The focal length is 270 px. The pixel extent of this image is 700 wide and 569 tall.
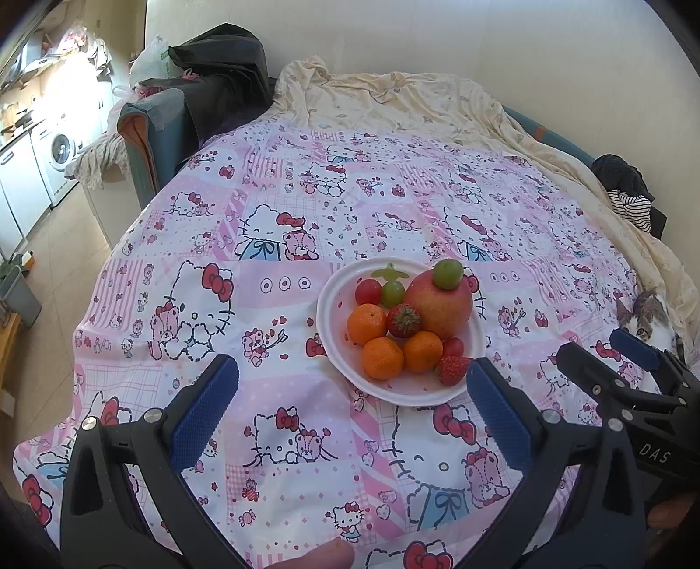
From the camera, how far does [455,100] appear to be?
3.732 ft

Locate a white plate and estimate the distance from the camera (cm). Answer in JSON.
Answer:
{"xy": [333, 307], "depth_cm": 29.7}

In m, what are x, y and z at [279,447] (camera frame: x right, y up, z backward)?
(-0.061, -0.141, -0.190)

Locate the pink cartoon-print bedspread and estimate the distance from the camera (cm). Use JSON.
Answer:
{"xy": [280, 228], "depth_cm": 36.7}

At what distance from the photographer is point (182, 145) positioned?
0.423m

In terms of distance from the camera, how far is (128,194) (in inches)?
21.38

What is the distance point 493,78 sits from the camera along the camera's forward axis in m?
1.123

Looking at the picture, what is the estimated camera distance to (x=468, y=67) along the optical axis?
3.881ft

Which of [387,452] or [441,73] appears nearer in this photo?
[387,452]

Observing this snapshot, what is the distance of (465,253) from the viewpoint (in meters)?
0.387

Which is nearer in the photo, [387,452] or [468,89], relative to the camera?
[387,452]

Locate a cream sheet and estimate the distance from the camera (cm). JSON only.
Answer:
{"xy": [394, 101], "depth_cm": 111.0}

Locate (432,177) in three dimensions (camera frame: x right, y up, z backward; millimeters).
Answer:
(181, 231, -553)

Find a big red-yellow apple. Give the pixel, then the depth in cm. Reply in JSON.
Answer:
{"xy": [440, 302], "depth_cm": 26.2}

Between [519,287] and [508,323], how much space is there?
0.234ft

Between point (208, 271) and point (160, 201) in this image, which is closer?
point (208, 271)

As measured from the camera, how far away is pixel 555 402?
0.741ft

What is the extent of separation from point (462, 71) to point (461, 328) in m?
1.737

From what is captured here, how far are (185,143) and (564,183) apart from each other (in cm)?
111.9

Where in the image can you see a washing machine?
(59,151)

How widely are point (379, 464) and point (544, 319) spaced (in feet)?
1.017

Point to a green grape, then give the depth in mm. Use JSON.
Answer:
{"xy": [447, 274], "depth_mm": 256}

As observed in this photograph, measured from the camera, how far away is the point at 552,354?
10.75 inches
